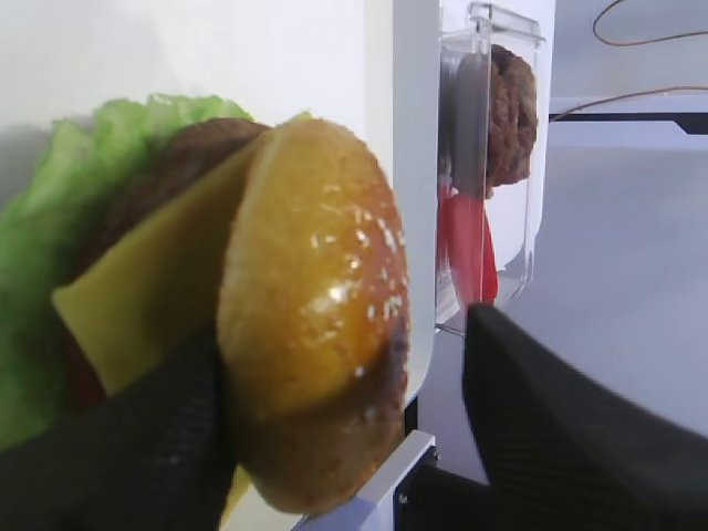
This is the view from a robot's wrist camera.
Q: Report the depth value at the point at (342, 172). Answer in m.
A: 0.103
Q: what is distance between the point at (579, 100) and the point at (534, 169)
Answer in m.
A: 0.634
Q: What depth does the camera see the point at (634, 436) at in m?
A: 0.068
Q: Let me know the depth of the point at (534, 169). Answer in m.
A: 0.607
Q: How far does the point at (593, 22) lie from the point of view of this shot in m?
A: 1.142
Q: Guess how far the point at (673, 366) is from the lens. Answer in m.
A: 1.439
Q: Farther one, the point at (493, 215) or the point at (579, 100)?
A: point at (579, 100)
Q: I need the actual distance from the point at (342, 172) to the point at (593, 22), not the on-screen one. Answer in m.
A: 1.234
